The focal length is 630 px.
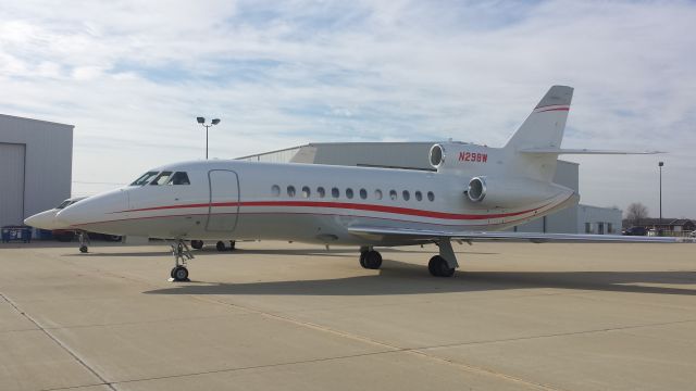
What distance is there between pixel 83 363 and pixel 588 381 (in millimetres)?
5520

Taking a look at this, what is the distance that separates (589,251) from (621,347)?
31.0m

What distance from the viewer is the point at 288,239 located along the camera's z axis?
58.9ft

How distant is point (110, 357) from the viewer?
292 inches

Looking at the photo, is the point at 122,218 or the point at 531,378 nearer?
the point at 531,378

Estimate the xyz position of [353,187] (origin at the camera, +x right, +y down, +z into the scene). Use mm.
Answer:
(177, -241, 18656)

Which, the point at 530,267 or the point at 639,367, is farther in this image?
the point at 530,267

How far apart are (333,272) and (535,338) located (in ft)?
36.1

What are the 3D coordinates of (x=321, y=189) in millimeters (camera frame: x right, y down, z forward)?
(-758, -170, 17938)

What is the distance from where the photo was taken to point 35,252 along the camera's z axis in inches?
1119

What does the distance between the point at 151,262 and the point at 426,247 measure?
21298mm

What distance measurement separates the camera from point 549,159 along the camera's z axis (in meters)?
21.9

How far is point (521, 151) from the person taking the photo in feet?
70.6

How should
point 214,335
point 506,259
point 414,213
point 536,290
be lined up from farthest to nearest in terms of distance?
point 506,259
point 414,213
point 536,290
point 214,335

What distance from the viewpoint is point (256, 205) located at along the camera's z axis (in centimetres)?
1670

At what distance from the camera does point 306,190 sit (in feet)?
57.9

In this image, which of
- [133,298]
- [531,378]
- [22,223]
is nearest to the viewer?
[531,378]

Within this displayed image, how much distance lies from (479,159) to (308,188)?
6788 millimetres

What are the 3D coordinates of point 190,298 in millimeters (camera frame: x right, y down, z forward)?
(-3150, 2060, 12633)

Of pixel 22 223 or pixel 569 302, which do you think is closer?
pixel 569 302

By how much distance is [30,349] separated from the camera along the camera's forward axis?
7.86 metres

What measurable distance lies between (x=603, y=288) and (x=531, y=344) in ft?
28.8

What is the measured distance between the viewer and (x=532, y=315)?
435 inches
